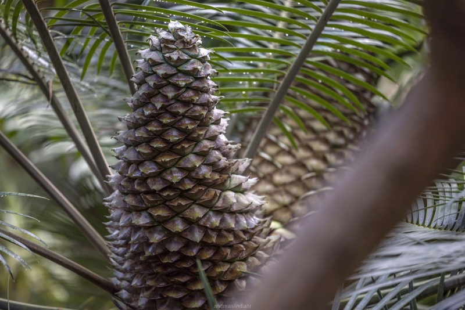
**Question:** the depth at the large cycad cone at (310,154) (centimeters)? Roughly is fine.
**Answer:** 82

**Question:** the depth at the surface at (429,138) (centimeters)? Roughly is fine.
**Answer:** 29

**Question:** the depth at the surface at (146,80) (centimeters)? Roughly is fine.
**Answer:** 45

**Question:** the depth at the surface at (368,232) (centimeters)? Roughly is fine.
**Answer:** 30

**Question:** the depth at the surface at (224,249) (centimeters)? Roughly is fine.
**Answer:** 47

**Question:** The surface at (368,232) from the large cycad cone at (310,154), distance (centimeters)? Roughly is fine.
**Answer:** 53

